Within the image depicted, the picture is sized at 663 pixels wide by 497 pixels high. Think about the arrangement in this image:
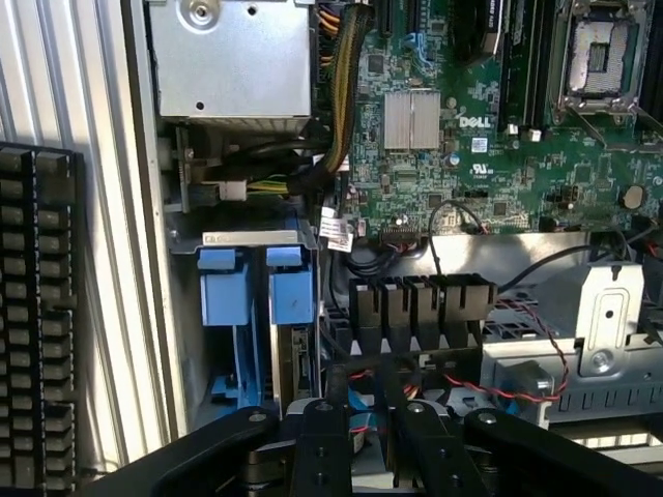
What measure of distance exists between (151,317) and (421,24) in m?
0.334

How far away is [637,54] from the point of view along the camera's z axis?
0.332 m

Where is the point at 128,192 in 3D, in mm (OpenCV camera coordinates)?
(-168, -51, 336)

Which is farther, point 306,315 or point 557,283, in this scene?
point 557,283

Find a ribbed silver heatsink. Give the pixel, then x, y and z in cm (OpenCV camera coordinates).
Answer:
(411,118), at (6.3, -10.5, 31.6)

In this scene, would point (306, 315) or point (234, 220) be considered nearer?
point (306, 315)

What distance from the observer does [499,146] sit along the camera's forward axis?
1.108 feet

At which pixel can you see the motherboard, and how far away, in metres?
(488,124), 0.333 metres

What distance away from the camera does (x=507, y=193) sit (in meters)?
0.348

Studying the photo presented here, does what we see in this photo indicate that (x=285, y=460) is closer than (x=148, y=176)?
Yes

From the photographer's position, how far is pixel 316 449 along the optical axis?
8.5 centimetres

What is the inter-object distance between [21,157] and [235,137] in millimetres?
167

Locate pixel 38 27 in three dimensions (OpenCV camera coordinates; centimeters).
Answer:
(-21.8, -16.9, 30.2)

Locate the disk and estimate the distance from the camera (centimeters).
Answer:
(291, 298), 20.3 centimeters

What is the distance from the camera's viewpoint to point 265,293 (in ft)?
0.758

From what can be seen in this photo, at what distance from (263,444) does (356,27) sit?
0.221 meters

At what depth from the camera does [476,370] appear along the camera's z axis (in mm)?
289

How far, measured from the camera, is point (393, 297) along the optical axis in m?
0.276

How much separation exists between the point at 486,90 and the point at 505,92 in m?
0.014

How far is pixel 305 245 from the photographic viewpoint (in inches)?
7.88
